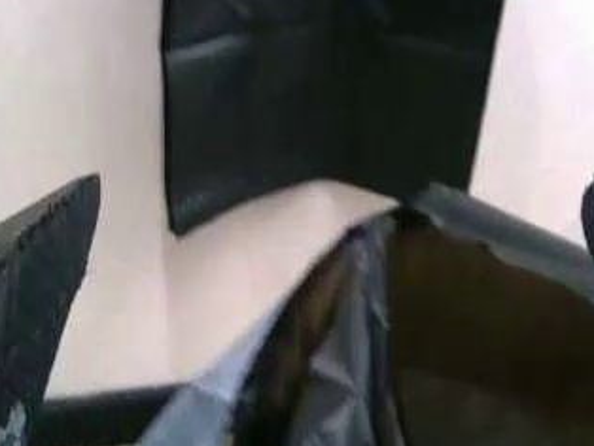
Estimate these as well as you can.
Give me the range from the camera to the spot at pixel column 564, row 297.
The spot at pixel column 564, row 297 has a depth from the camera of 256 millimeters.
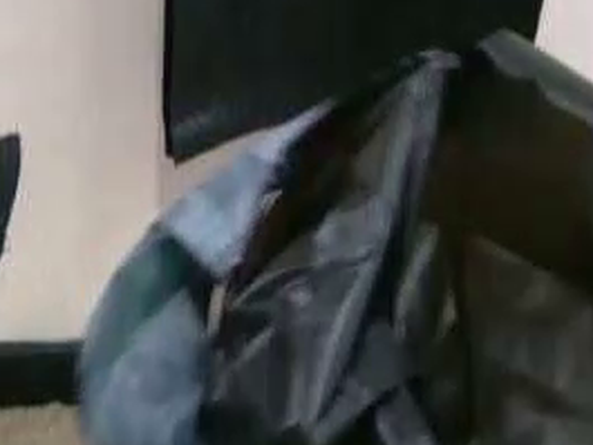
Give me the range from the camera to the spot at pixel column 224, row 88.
The spot at pixel column 224, row 88 has a depth from the camera of 517 millimeters.
